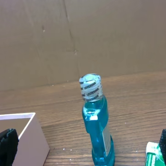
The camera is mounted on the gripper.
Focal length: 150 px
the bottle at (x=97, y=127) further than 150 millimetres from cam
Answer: Yes.
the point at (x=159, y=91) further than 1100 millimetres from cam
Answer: No.
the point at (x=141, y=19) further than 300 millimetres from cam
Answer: Yes.
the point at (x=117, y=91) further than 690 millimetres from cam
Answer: No.
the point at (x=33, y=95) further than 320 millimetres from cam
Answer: Yes.
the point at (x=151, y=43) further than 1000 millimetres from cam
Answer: No.
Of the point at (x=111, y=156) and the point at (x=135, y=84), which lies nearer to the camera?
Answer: The point at (x=111, y=156).
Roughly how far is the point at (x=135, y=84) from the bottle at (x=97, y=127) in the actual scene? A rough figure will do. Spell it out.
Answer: Three hundred sixty-three millimetres.
